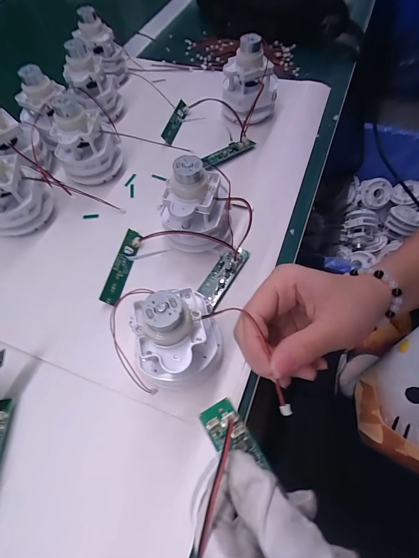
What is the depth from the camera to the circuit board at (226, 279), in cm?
27.0
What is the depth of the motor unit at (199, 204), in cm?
26.3
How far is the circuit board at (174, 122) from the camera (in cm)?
38.6
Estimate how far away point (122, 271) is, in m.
0.274
